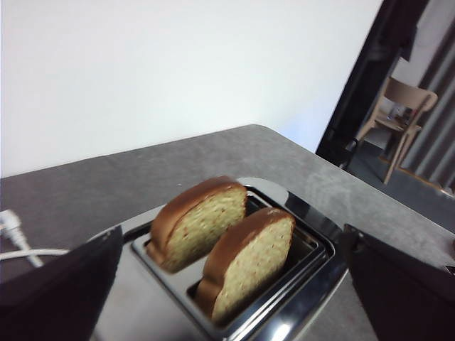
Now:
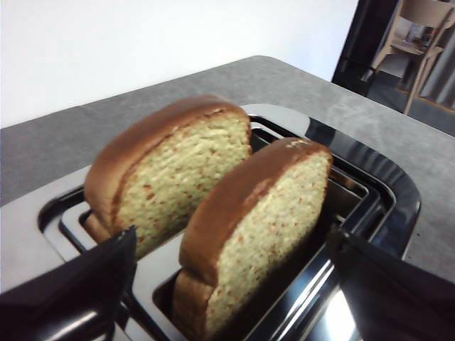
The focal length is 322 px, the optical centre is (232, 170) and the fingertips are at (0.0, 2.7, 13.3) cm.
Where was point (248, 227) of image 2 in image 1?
[242, 257]
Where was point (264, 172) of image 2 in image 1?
[253, 226]
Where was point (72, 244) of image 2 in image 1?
[140, 259]
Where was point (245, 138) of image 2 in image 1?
[243, 203]
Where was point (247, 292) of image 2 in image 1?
[236, 301]
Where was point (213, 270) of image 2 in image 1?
[222, 278]
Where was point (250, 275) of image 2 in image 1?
[239, 289]
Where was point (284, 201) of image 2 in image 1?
[263, 245]
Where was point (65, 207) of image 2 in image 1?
[134, 237]
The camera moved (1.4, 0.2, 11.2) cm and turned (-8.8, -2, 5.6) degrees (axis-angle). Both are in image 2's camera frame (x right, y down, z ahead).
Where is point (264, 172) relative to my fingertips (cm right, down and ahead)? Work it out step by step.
Same point in image 1: (253, 226)
Lens distortion: small
With the camera's turn undone = (253, 226) rotated by (8.8, 2, -5.6) degrees = (267, 173)
Shift in x = 267 − 264 = 3 px, too small to triangulate
Depth by eye ≈ 13.0 cm
Right of the camera = (x − centre x) × depth / focal length = (264 − 232) × 13.0 / 322 = 1.3 cm
Down from the camera = (y − centre y) × depth / focal length = (172 − 170) × 13.0 / 322 = 0.1 cm
From the fingertips = (right, down, depth) − fingertips = (1.3, 0.1, 13.0) − (0.0, 2.7, 13.3) = (1.3, -2.6, -0.3) cm
Between the fingers? no
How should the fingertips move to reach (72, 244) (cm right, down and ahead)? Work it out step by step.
Same point in image 1: (140, 259)
Lens distortion: small
With the camera's turn undone = (140, 259) rotated by (8.8, 2, -5.6) degrees = (161, 215)
Shift in x = 161 − 72 = 89 px
Pixels from centre = 161 − 232 = -71 px
Depth = (focal length × move right − pixels from centre × move ahead) / shift = (322 × 1.4 − (-71) × 11.2) / 89 = (450.8 − (-795.2)) / 89 = 1246 / 89 = 14.0 cm
Right of the camera = (x − centre x) × depth / focal length = (72 − 232) × 14.0 / 322 = -7.0 cm
Down from the camera = (y − centre y) × depth / focal length = (244 − 170) × 14.0 / 322 = 3.2 cm
From the fingertips = (right, down, depth) − fingertips = (-7.0, 3.2, 14.0) − (0.0, 2.7, 13.3) = (-7.0, 0.5, 0.7) cm
Between the fingers? no
